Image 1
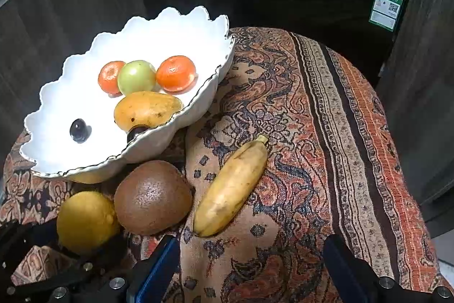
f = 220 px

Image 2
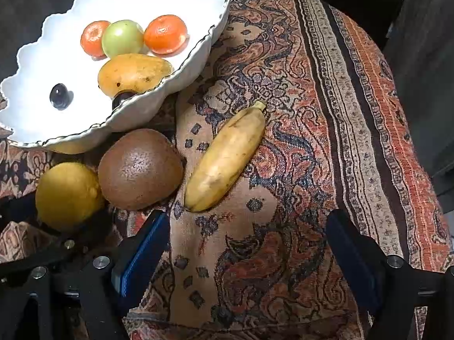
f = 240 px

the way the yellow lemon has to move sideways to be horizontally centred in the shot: right.
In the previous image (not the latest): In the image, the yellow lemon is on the left.
